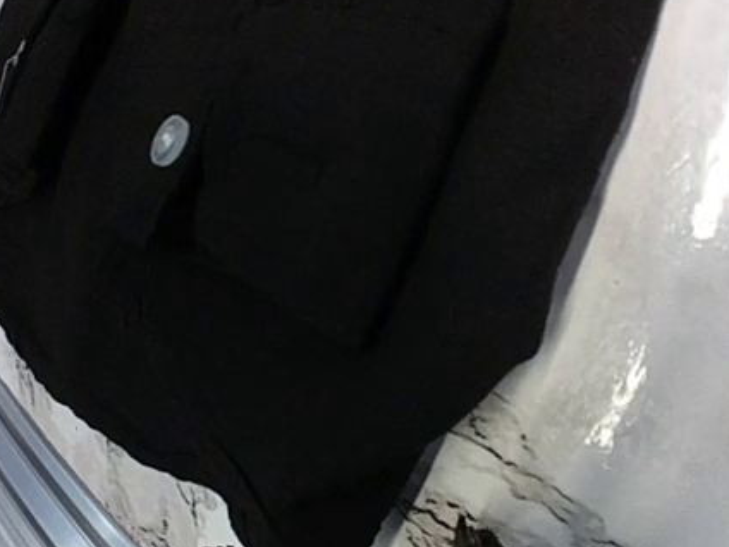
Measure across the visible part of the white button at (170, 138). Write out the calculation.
Actual size ≈ 1.1 cm
Opposite edges: (157, 166), (181, 118)
Apparent size = √((181 - 157)² + (166 - 118)²) = 54 px
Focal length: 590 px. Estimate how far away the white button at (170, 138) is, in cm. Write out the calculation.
Depth = focal length × actual size / apparent size = 590 × 1.1 / 54 = 12.0 cm
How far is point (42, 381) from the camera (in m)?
0.184
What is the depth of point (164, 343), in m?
0.131
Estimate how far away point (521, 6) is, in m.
0.089
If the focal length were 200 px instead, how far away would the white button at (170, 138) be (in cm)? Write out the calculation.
Depth = focal length × actual size / apparent size = 200 × 1.1 / 54 = 4.1 cm
